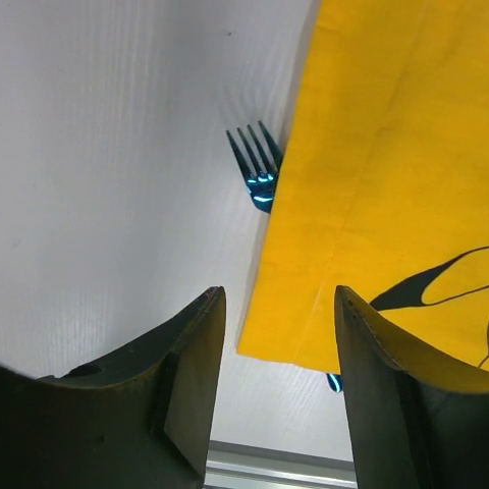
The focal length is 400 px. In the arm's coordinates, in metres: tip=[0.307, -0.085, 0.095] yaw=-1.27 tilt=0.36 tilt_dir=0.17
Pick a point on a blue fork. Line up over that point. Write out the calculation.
Blue fork: pixel (259, 169)
Spot straight below the gripper: (273, 211)
Offset right in the image: about -0.006 m
Offset up in the image: about 0.024 m
Image right, in the arm's axes = (cos(yaw), sin(yaw)) = (cos(-1.27), sin(-1.27)) = (0.296, -0.955)
Image up, in the arm's axes = (-sin(yaw), cos(yaw)) = (0.955, 0.296)
Move = offset right * image right + offset up * image up = -0.006 * (0.296, -0.955) + 0.024 * (0.955, 0.296) = (0.021, 0.013) m
Goal = tip + move = (0.307, -0.085) + (0.021, 0.013) = (0.328, -0.072) m
Distance to move = sqrt(0.021^2 + 0.013^2) = 0.025 m
Lined up already (within 0.02 m)? 0.025 >= 0.02, so no
